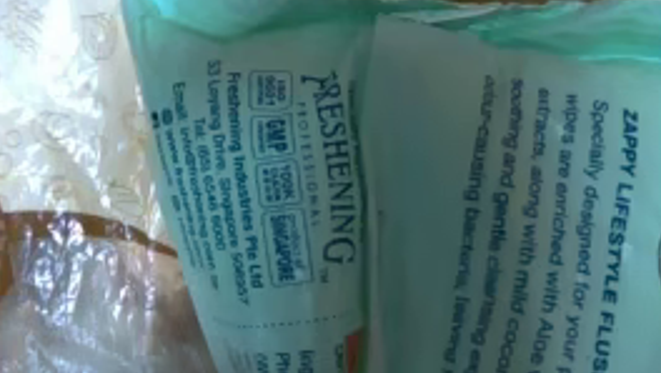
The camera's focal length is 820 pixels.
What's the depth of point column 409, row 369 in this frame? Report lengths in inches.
3.0 in
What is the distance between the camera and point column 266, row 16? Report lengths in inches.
3.6 in
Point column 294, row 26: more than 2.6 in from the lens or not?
Yes
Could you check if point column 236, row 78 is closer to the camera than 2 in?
No
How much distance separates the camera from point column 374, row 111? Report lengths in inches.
3.2 in
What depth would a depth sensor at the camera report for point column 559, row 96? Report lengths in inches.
3.1 in
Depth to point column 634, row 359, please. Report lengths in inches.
2.9 in
